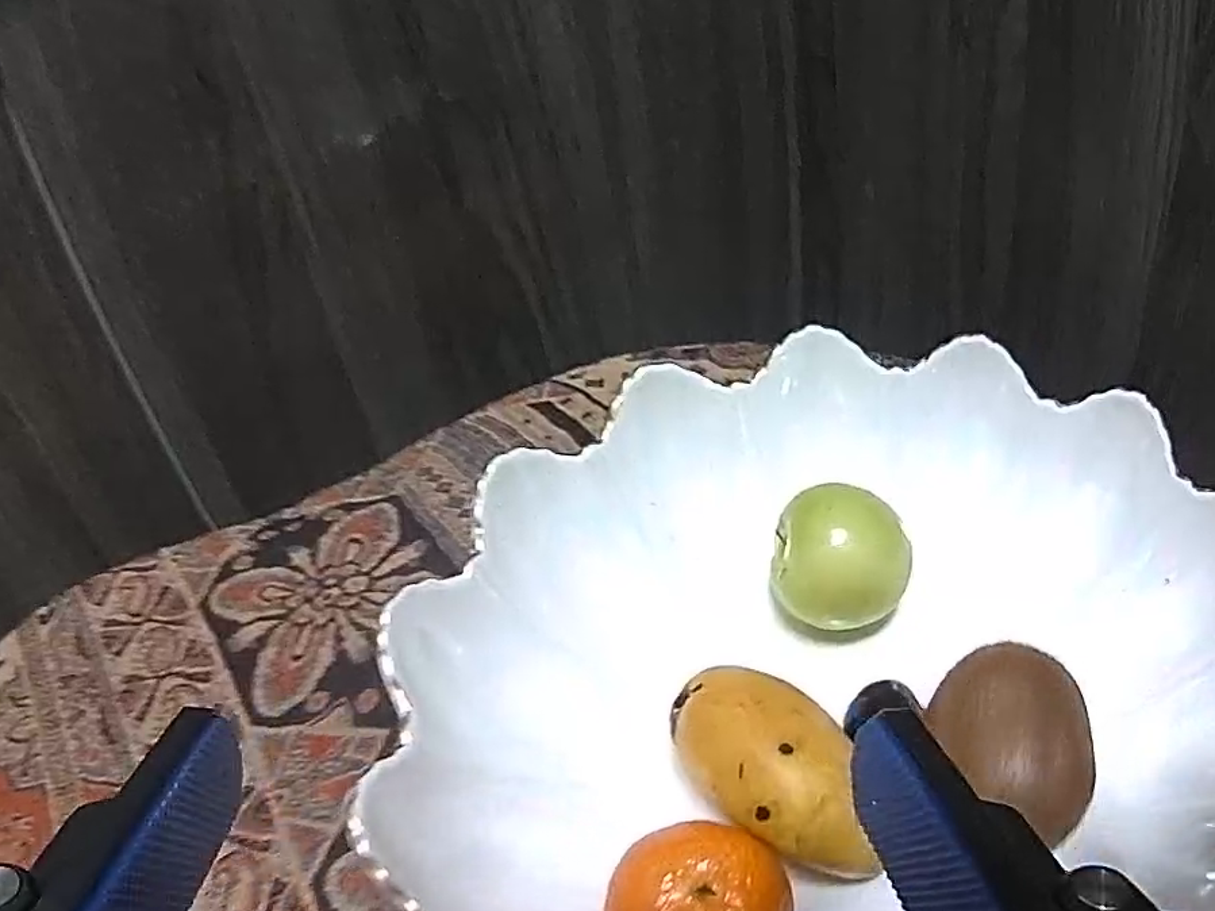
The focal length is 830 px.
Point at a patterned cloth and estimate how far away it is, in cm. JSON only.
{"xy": [233, 600], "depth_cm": 33.5}
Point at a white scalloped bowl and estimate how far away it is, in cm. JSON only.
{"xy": [543, 519], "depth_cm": 27.1}
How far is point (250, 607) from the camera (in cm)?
33.0
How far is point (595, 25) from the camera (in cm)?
40.9
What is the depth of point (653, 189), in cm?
48.8
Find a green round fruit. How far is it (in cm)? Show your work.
Position in the image: (837, 556)
Opposite edges: (830, 636), (853, 485)
Span in the image = √((853 − 830)² + (636 − 485)²) = 153 px
Physical span ≈ 4.9 cm
Depth = focal length × physical span ÷ span in the image = 830 × 4.9 ÷ 153 = 26.6 cm
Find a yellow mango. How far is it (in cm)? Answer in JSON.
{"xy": [766, 765], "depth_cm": 19.5}
